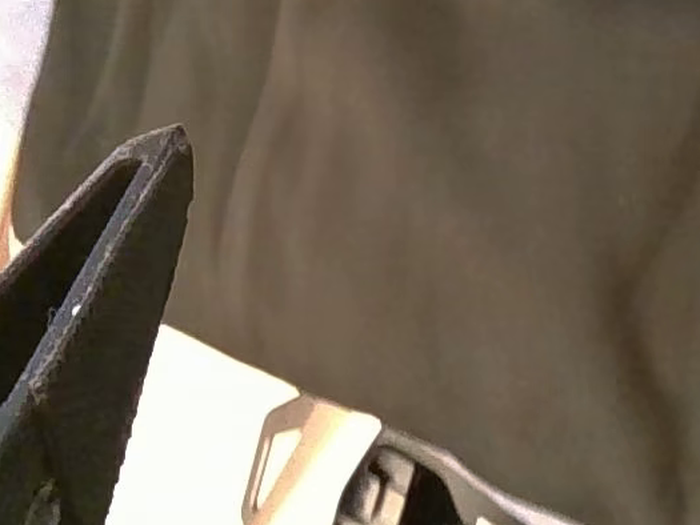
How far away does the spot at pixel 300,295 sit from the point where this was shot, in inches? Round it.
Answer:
around 13in
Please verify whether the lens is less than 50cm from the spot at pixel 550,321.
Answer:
yes
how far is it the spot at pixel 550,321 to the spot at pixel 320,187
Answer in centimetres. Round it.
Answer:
around 10cm
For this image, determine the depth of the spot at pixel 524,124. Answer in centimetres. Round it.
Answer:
around 27cm
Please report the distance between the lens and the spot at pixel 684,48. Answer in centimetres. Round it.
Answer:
around 24cm
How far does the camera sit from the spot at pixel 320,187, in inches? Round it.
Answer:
around 13in
